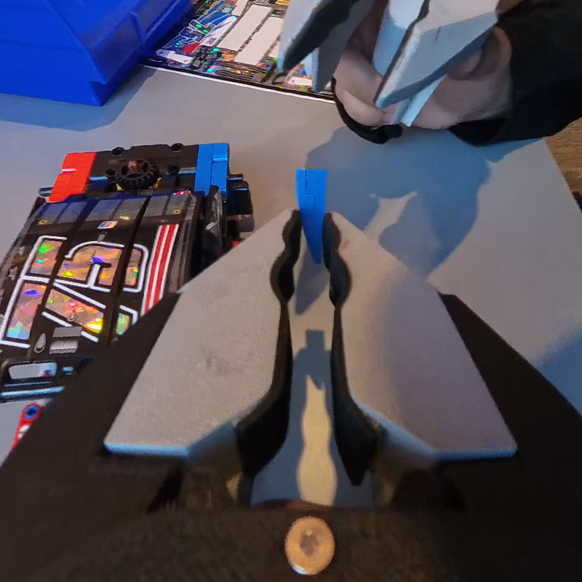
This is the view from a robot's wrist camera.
Question: What's the depth to the point at (361, 343)?
Answer: Roughly 8.3 centimeters

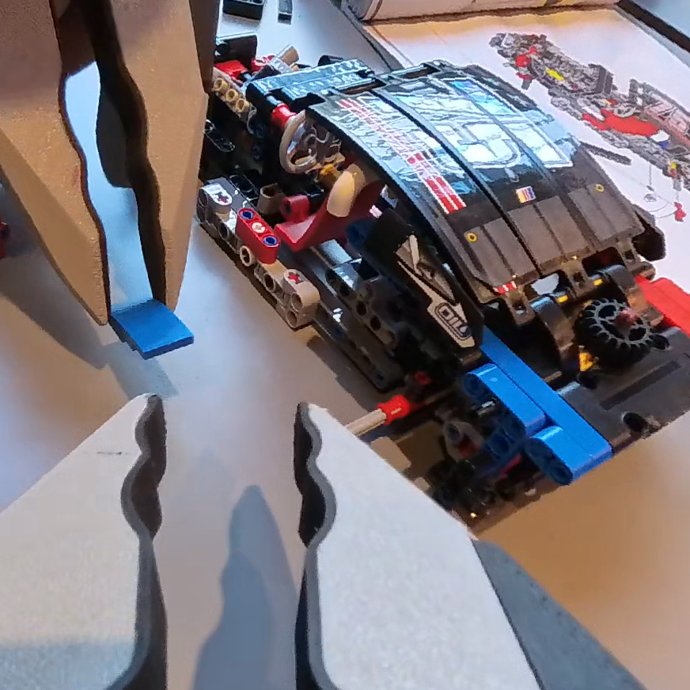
Question: What's the depth to the point at (572, 355)?
Answer: Roughly 19.3 centimeters

